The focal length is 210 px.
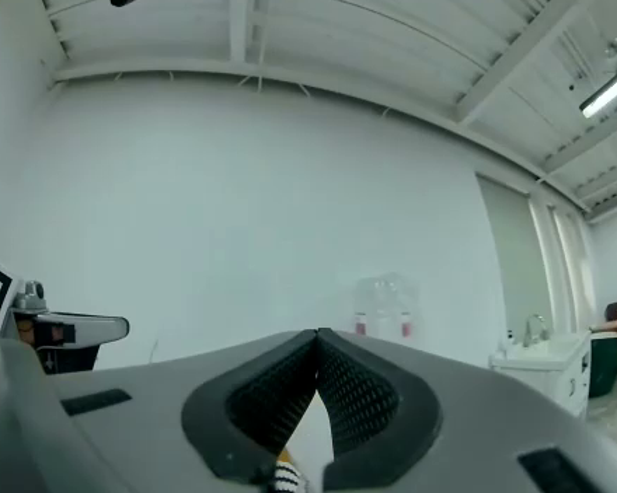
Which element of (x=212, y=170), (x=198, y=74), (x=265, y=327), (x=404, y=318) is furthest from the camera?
(x=198, y=74)

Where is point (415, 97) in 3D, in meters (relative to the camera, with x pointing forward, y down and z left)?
(1.456, -1.281, -0.926)

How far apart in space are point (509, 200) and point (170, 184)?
331.8 centimetres

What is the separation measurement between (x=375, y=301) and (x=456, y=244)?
36.18 inches

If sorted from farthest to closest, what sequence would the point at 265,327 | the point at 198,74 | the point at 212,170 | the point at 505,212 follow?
the point at 505,212 → the point at 198,74 → the point at 212,170 → the point at 265,327

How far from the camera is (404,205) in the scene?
1.309m

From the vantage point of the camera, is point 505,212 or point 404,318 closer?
point 404,318

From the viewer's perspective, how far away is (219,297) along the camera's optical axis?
0.946m

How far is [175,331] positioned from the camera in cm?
86.2

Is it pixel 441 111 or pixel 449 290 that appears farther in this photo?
pixel 441 111

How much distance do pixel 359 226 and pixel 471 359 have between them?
114.9 centimetres

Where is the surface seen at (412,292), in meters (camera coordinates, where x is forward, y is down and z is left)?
(0.861, 0.203, -0.448)

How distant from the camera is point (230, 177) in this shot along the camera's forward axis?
1.117 m

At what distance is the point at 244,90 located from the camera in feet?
4.359

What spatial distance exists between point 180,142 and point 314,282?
1154 mm

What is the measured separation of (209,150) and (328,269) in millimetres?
978

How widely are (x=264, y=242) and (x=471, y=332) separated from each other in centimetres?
141.5

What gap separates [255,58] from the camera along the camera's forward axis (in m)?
1.162

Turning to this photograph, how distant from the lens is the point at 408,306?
83.1 cm

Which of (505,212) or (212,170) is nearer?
(212,170)

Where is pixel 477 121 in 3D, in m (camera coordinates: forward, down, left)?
(1.555, -1.227, -1.692)

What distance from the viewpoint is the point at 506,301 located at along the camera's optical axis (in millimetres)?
1459

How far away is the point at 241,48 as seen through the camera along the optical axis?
3.374 feet
